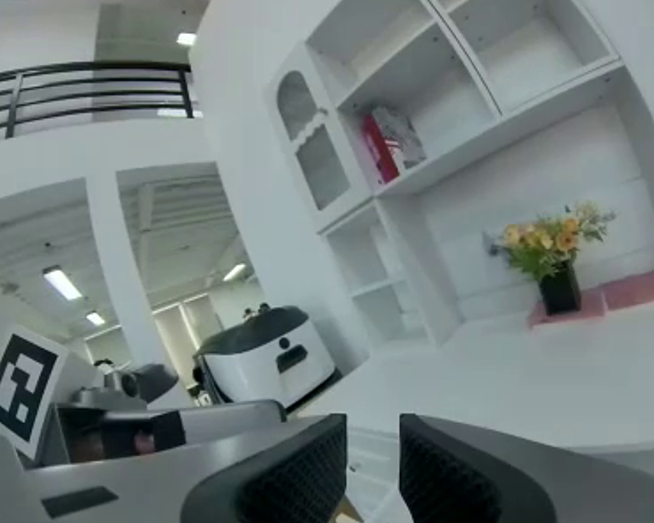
1. Depth estimate for the spot at pixel (612, 428), please. Give it in cm.
About 18.1 cm.
2. How far off is the spot at pixel (273, 386) from whoever took this picture in cm?
It's roughly 107.7 cm from the lens.
3. Is the spot at pixel (197, 158) nearer the camera than the spot at pixel (133, 345) is?
No
4. I'd like to know the distance between the spot at pixel (612, 428) and the spot at pixel (197, 158). Give it in cm.
About 251.8 cm apart.
5. Tell me the distance between the camera and the spot at pixel (561, 198). Give it in cm.
57.1 cm from the camera.
